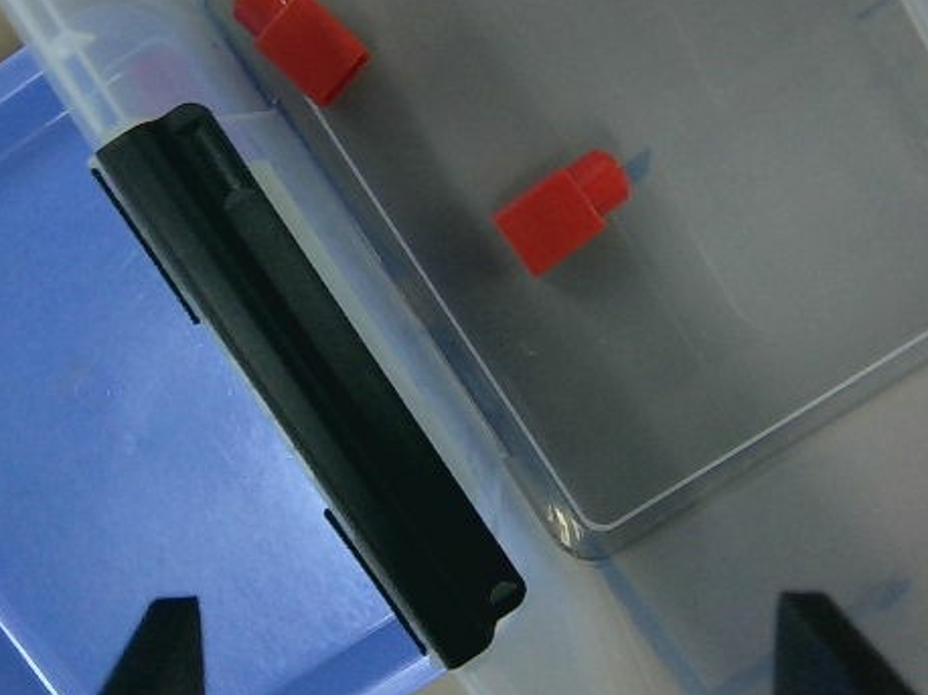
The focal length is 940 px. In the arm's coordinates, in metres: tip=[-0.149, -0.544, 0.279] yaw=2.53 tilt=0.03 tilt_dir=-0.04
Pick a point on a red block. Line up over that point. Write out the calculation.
Red block: pixel (296, 31)
Where the gripper would land: (462, 320)
Error right in the image ≈ -0.069 m
Error up in the image ≈ 0.128 m
Image right, in the arm's axes = (cos(yaw), sin(yaw)) = (cos(2.53), sin(2.53)) = (-0.819, 0.574)
Image up, in the arm's axes = (-sin(yaw), cos(yaw)) = (-0.574, -0.819)
Move = error right × image right + error up × image up = -0.069 × (-0.819, 0.574) + 0.128 × (-0.574, -0.819) = (-0.017, -0.144) m
Goal = tip + move = (-0.149, -0.544) + (-0.017, -0.144) = (-0.166, -0.688) m
Distance to move = √((-0.017)² + (-0.144)²) = 0.145 m
Lined up already (within 0.02 m)? 0.145 ≥ 0.02, so no
